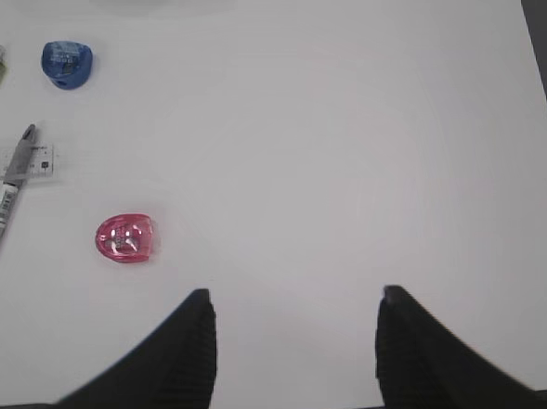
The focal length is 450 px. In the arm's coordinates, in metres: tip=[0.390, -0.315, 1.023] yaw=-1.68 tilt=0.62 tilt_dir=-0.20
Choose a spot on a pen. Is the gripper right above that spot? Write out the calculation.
Pen: at (15, 176)
Going straight down, the gripper lands at: (268, 294)
Gap right in the image ≈ -0.202 m
Gap up in the image ≈ 0.095 m
Image right, in the arm's axes = (cos(yaw), sin(yaw)) = (cos(-1.68), sin(-1.68)) = (-0.109, -0.994)
Image up, in the arm's axes = (-sin(yaw), cos(yaw)) = (0.994, -0.109)
Move = gap right × image right + gap up × image up = -0.202 × (-0.109, -0.994) + 0.095 × (0.994, -0.109) = (0.116, 0.190) m
Target = tip + move = (0.390, -0.315) + (0.116, 0.190) = (0.506, -0.125) m
Distance to move = √(0.116² + 0.190²) = 0.223 m
Lined up (within 0.02 m)? 0.223 ≥ 0.02, so no
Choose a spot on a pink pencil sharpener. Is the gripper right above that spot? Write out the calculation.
Pink pencil sharpener: at (124, 236)
Going straight down, the gripper lands at: (268, 294)
Gap right in the image ≈ -0.113 m
Gap up in the image ≈ 0.045 m
Image right, in the arm's axes = (cos(yaw), sin(yaw)) = (cos(-1.68), sin(-1.68)) = (-0.109, -0.994)
Image up, in the arm's axes = (-sin(yaw), cos(yaw)) = (0.994, -0.109)
Move = gap right × image right + gap up × image up = -0.113 × (-0.109, -0.994) + 0.045 × (0.994, -0.109) = (0.057, 0.107) m
Target = tip + move = (0.390, -0.315) + (0.057, 0.107) = (0.447, -0.208) m
Distance to move = √(0.057² + 0.107²) = 0.121 m
Lined up (within 0.02 m)? 0.121 ≥ 0.02, so no
